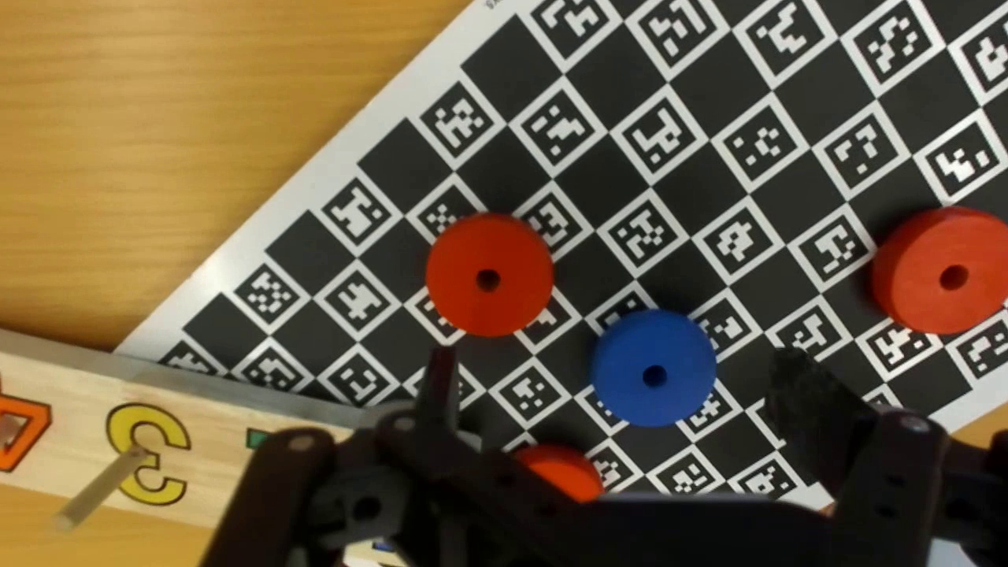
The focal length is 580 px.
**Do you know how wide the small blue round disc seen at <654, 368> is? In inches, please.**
1.5 inches

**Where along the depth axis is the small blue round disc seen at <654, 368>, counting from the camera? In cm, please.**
18.0 centimetres

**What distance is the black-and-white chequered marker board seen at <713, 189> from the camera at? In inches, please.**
6.5 inches

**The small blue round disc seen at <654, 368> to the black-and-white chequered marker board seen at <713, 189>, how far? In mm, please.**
57 millimetres

